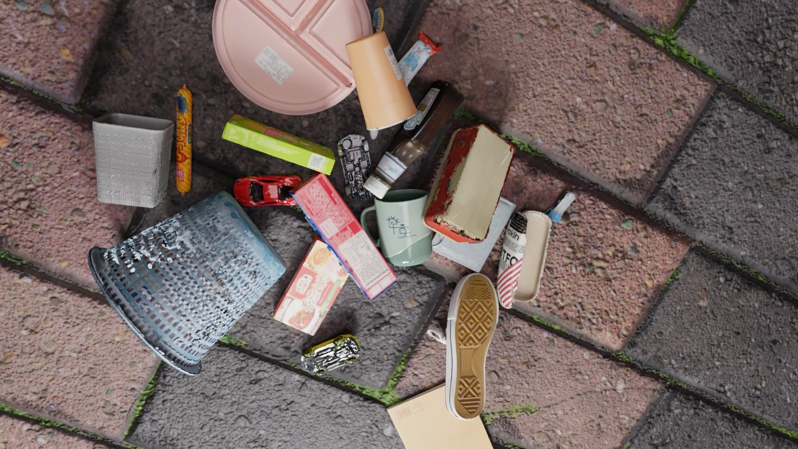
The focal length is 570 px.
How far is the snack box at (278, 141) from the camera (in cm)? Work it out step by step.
Edge pixels: (225, 124), (334, 163)
True size ~ 16.8 cm
Size in pixels = sqrt((334 - 225)**2 + (163 - 124)**2) = 116 px
Distance from the camera = focal length * true size / size in pixels = 570 * 16.8 / 116 = 82.6 cm
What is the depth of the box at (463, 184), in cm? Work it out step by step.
Edge pixels: (488, 127), (449, 238)
True size ~ 17.7 cm
Size in pixels = sqrt((488 - 449)**2 + (238 - 127)**2) = 118 px
Distance from the camera = focal length * true size / size in pixels = 570 * 17.7 / 118 = 85.5 cm
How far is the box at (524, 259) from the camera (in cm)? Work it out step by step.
Edge pixels: (528, 210), (510, 307)
True size ~ 16.4 cm
Size in pixels = sqrt((528 - 510)**2 + (307 - 210)**2) = 99 px
Distance from the camera = focal length * true size / size in pixels = 570 * 16.4 / 99 = 94.4 cm
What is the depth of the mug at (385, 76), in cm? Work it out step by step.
Edge pixels: (362, 37), (396, 125)
True size ~ 13.3 cm
Size in pixels = sqrt((396 - 362)**2 + (125 - 37)**2) = 94 px
Distance from the camera = focal length * true size / size in pixels = 570 * 13.3 / 94 = 80.6 cm
